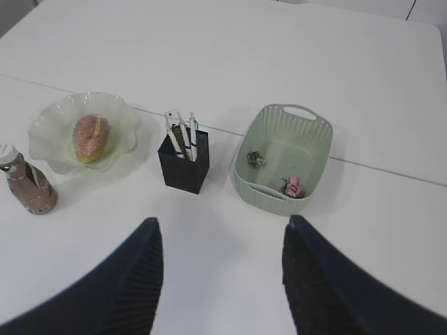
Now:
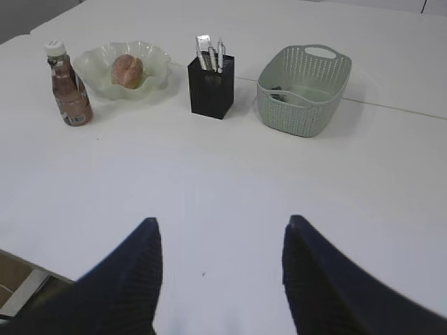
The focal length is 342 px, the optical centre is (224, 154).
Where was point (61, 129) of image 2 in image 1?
[24, 219]
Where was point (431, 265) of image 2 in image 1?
out of view
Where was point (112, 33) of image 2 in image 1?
[69, 63]
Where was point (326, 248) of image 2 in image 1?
on the gripper
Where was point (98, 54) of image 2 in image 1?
[54, 110]
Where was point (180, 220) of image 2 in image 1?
out of view
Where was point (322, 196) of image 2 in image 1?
hidden
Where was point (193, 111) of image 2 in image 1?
[166, 184]
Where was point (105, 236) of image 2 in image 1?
out of view
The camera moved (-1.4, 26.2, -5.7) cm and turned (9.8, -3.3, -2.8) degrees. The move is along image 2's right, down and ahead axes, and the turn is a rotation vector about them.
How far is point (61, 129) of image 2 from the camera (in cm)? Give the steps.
In image 1: (24, 219)
Lens distortion: small
With the camera's turn undone = (24, 219) rotated by (-9.8, 3.3, 2.8) degrees = (37, 269)
Shift in y = 269 − 129 = 140 px
Pixels from centre = 269 − 154 = 115 px
Depth = (focal length × move down − pixels from centre × move ahead) / shift = (342 × 26.2 − 115 × (-5.7)) / 140 = (8960.4 − (-655.5)) / 140 = 9615.9 / 140 = 68.7 cm
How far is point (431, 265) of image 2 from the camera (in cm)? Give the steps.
In image 1: out of view, so can't triangulate
Estimated depth ≈ 46.5 cm
